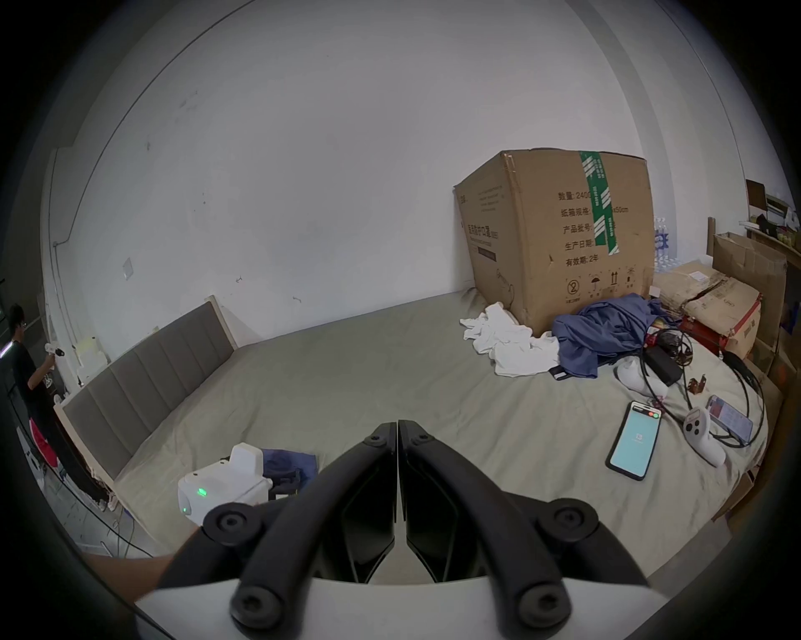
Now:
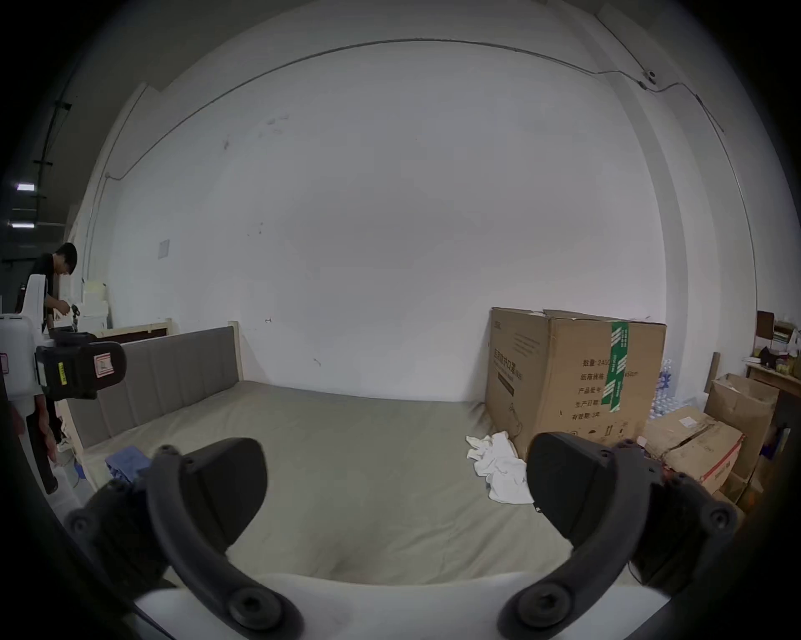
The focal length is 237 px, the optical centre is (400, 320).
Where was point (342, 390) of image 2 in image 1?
[329, 318]
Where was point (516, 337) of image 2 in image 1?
[480, 198]
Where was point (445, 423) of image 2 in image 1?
[436, 315]
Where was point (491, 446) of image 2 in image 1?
[487, 320]
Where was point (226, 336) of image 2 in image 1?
[207, 313]
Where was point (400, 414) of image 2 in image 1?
[389, 320]
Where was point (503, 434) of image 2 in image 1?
[497, 305]
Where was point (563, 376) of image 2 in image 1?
[539, 214]
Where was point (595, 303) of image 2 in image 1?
hidden
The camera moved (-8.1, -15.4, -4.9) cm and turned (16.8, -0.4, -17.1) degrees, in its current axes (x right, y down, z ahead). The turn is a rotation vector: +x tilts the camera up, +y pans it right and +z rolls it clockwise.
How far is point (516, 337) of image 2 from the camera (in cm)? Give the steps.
Same point in image 1: (480, 198)
Lens distortion: too large to triangulate
Estimated depth ≈ 78.8 cm
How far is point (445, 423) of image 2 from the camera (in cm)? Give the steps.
Same point in image 1: (436, 315)
Lens distortion: too large to triangulate
Estimated depth ≈ 94.6 cm
